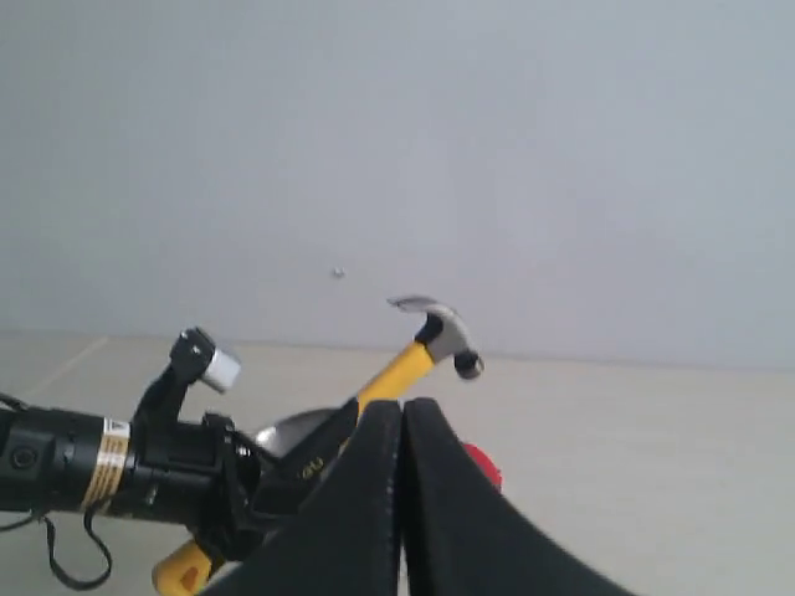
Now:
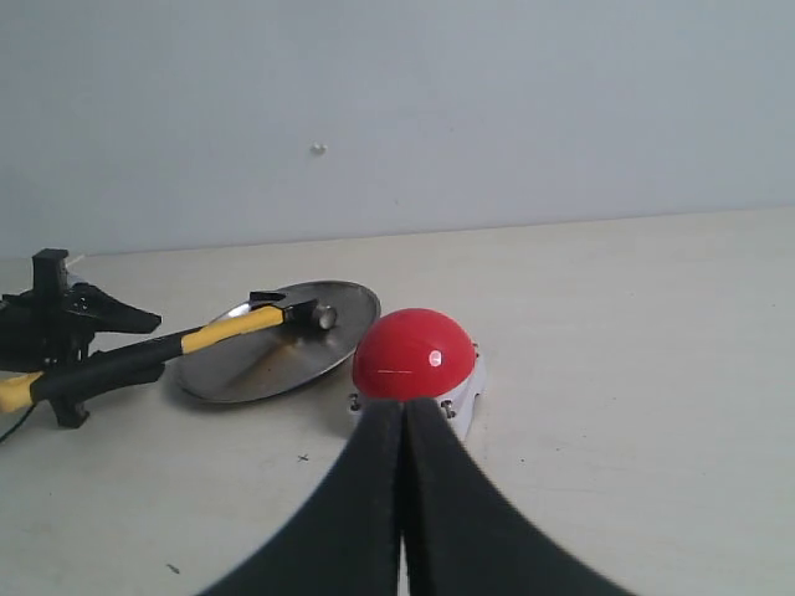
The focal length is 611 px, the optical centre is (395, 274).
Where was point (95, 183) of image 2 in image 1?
[126, 278]
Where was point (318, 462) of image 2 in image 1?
out of view
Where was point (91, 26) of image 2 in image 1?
[137, 153]
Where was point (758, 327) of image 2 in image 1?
[715, 499]
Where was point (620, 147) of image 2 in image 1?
[605, 301]
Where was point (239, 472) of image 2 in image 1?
out of view
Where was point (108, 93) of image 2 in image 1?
[148, 208]
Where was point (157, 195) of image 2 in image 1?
[184, 294]
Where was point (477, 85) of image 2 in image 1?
[484, 239]
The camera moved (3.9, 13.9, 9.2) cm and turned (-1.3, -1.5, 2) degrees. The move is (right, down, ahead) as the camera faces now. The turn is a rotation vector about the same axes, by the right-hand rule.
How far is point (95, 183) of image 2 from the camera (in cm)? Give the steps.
Match in image 1: (126, 278)
Lens distortion: small
Corrected for the turn = (126, 278) rotated by (1.3, 1.5, -2) degrees = (145, 273)
Shift in y = 273 − 183 = 90 px
Pixels from centre = 273 − 274 = -1 px
Depth = (focal length × move down − pixels from centre × move ahead) ÷ shift = (611 × 13.9 − (-1) × 9.2) ÷ 90 = (8492.9 − (-9.2)) ÷ 90 = 8502.1 ÷ 90 = 94.5 cm
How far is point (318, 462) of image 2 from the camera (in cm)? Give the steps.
Match in image 1: out of view, so can't triangulate
Estimated depth ≈ 43.6 cm
